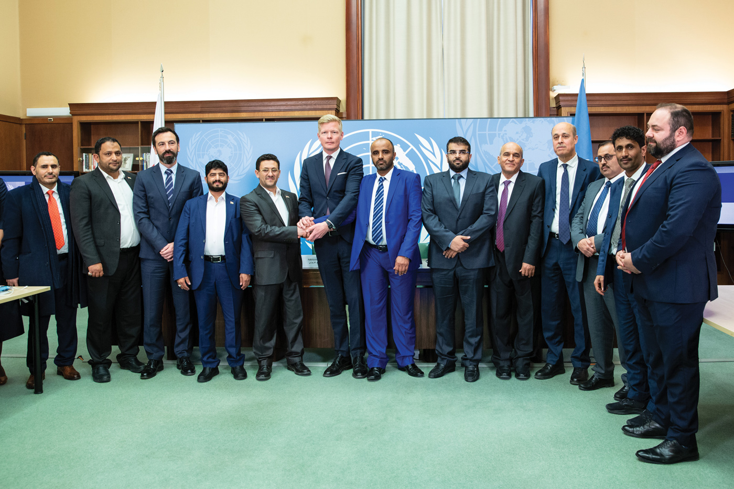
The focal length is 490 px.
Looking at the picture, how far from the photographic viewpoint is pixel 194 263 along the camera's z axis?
348 cm

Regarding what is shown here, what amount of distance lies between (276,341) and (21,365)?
2101 mm

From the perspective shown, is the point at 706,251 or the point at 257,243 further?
the point at 257,243

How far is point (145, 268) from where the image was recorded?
3588 millimetres

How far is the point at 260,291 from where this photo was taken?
355 cm

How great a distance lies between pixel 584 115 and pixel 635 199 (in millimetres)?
3753

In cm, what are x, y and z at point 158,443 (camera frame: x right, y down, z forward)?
(-107, 102, 250)

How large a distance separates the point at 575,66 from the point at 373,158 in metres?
5.32

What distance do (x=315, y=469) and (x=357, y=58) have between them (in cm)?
645

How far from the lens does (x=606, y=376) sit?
3217mm

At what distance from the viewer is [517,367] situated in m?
3.51

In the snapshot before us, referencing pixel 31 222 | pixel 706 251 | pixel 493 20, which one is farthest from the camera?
pixel 493 20

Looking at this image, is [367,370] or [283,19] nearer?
[367,370]

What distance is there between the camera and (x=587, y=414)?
9.20 ft

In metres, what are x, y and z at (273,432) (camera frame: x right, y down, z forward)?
(-0.50, 1.00, 2.61)

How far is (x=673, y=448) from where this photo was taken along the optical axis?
222 cm

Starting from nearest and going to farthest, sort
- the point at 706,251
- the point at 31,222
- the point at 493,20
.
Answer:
the point at 706,251, the point at 31,222, the point at 493,20

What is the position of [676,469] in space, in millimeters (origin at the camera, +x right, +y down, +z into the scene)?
(1372, 1001, 2170)

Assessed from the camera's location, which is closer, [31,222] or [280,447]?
[280,447]

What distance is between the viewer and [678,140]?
217 cm

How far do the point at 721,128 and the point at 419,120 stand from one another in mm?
4809

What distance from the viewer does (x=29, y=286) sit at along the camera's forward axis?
10.9ft

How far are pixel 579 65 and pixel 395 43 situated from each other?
277 cm
